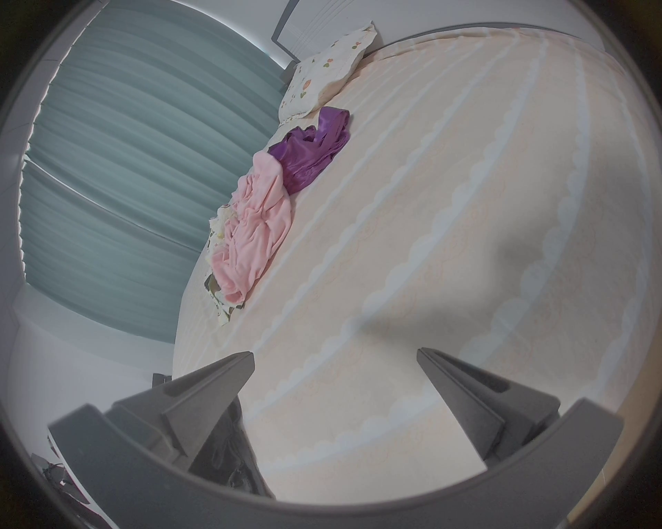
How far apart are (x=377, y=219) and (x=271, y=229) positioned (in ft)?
0.601

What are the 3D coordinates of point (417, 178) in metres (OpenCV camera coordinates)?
(0.085, -0.085, 0.155)

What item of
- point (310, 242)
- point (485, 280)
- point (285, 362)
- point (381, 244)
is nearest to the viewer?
point (485, 280)

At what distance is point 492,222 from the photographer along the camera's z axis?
3.84 inches

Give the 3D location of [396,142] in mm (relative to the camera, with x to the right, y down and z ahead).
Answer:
(84, -156, 192)

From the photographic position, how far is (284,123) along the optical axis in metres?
0.832

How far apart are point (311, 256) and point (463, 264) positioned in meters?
0.164

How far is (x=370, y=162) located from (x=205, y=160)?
1.506 m

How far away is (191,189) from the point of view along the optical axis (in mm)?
1158

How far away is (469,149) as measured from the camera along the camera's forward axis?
12.3 cm

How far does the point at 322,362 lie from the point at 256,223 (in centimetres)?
23.7

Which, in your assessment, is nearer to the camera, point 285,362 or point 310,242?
point 285,362

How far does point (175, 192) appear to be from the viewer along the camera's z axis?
110.0 centimetres

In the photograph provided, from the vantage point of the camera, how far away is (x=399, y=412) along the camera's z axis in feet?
0.312

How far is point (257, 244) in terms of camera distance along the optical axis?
27.9cm

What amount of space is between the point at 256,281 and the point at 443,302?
0.937 ft

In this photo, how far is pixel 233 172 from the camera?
4.090 ft

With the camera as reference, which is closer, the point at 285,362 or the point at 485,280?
the point at 485,280

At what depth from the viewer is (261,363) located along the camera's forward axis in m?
0.215

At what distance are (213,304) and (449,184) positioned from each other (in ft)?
1.874

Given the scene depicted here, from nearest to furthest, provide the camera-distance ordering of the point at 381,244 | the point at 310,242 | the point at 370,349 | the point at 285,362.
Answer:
1. the point at 370,349
2. the point at 381,244
3. the point at 285,362
4. the point at 310,242

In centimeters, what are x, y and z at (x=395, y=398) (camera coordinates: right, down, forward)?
(4.4, 9.1, 10.2)

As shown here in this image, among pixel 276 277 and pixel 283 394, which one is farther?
pixel 276 277
